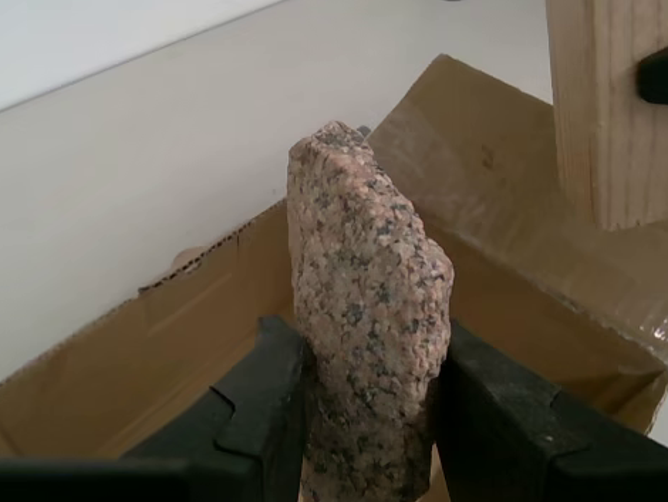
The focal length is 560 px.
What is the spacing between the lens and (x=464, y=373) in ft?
0.27

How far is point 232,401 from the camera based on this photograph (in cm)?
7.0

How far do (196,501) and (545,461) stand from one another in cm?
3.9

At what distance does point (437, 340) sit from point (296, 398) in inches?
0.91

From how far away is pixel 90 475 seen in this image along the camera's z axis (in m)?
0.03

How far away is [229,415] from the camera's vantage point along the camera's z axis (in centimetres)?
6.6

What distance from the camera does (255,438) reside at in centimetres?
6.1

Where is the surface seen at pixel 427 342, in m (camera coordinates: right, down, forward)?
(0.014, 0.014, 0.084)

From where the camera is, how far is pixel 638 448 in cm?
6.0

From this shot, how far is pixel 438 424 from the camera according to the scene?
91 millimetres

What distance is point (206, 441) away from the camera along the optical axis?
0.06 meters

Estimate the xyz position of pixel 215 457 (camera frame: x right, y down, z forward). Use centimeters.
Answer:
(-1.2, 2.1, 5.6)

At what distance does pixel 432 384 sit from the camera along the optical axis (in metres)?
0.09

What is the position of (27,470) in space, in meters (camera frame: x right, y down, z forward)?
(-0.019, 0.014, 0.034)
